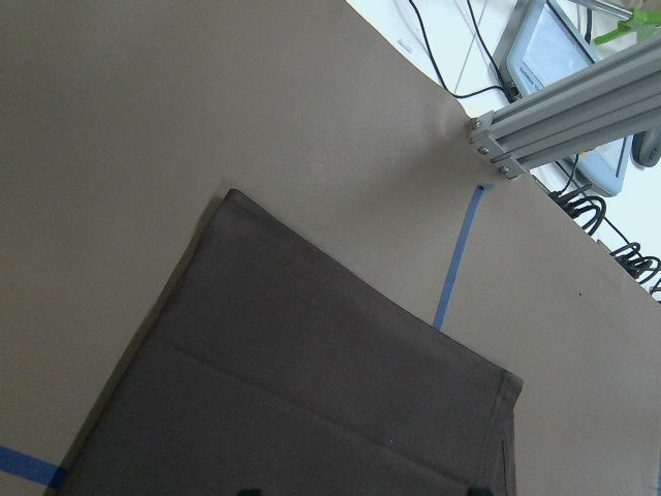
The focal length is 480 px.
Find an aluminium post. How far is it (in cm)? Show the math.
Pixel: (558, 124)
Edges: (562, 80), (592, 149)
Size in pixels = sqrt((592 - 562)^2 + (149 - 80)^2) = 75 px
Actual size: about 6.5 cm
Depth = focal length * actual size / size in pixels = 480 * 6.5 / 75 = 41.6 cm
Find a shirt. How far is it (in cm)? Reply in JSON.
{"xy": [310, 393], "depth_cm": 33.2}
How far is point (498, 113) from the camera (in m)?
0.449
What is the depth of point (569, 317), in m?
0.518
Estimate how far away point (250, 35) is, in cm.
35.7
